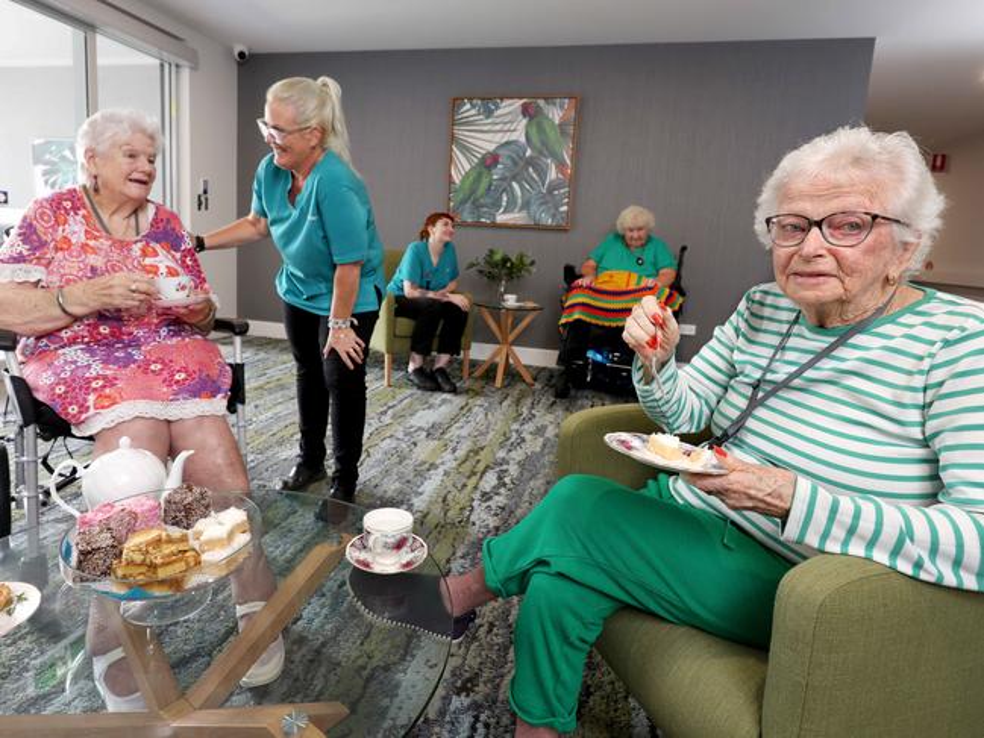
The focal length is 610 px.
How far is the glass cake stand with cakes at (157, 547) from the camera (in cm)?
86.6
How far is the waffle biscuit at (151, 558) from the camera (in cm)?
83.5
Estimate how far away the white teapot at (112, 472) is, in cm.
102.8
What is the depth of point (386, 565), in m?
1.059
